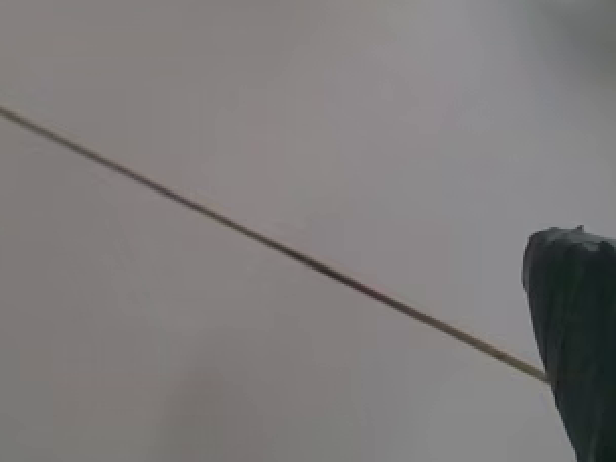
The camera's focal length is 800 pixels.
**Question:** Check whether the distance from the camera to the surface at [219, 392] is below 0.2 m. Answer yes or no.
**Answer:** Yes

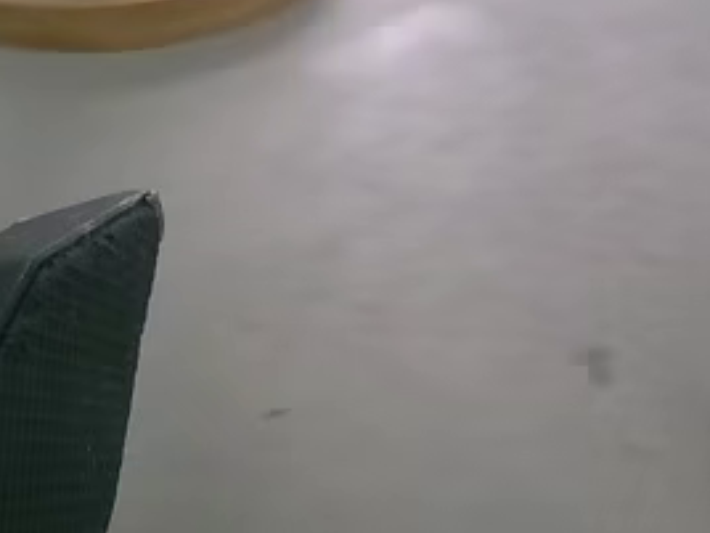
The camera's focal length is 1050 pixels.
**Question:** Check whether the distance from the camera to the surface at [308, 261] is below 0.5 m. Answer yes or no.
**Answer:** Yes

